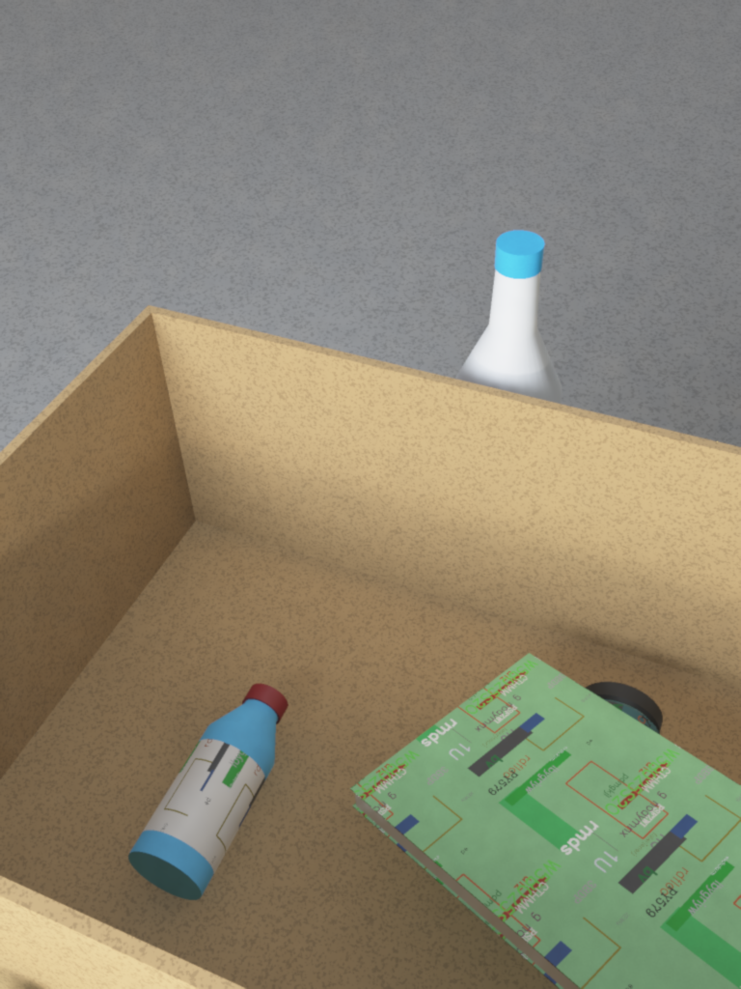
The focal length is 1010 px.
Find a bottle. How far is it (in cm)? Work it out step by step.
Location: (210, 797)
Endpoints: (157, 887), (276, 690)
Span in pixels = sqrt((276 - 157)^2 + (887 - 690)^2) = 230 px
Physical span: about 14.7 cm
Distance from the camera = focal length * physical span / span in pixels = 1010 * 14.7 / 230 = 64.6 cm
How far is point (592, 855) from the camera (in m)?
0.57
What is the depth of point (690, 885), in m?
0.55
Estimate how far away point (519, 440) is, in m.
0.67
